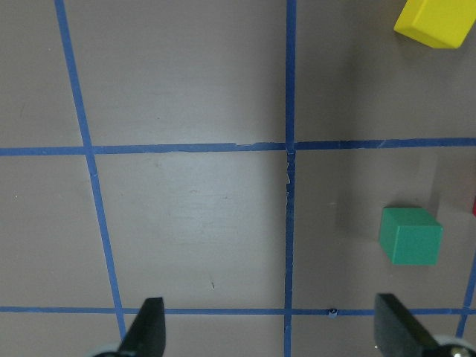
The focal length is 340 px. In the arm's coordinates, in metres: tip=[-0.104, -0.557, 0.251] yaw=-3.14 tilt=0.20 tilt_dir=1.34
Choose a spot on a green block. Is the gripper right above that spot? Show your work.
Green block: at (410, 233)
Where the gripper would land: (261, 161)
Gap right in the picture ≈ 0.162 m
Gap up in the picture ≈ -0.070 m
Picture right, in the arm's axes = (cos(yaw), sin(yaw)) = (cos(-3.14), sin(-3.14)) = (-1.000, -0.002)
Picture up, in the arm's axes = (-sin(yaw), cos(yaw)) = (0.002, -1.000)
Move = gap right × picture right + gap up × picture up = 0.162 × (-1.000, -0.002) + (-0.070) × (0.002, -1.000) = (-0.162, 0.070) m
Goal = tip + move = (-0.104, -0.557) + (-0.162, 0.070) = (-0.266, -0.487) m
Length of the move = √((-0.162)² + 0.070²) = 0.176 m
Lined up (within 0.02 m)? 0.176 ≥ 0.02, so no
